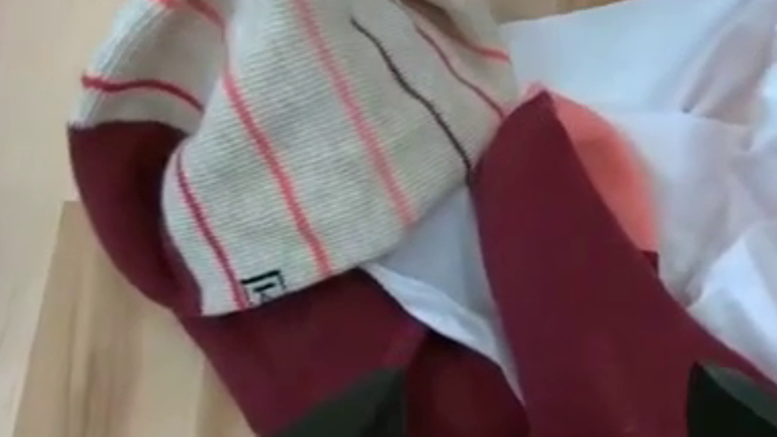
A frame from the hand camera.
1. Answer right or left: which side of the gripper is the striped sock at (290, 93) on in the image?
Left
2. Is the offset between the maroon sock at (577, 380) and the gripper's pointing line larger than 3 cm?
No
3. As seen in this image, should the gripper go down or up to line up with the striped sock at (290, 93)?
Up
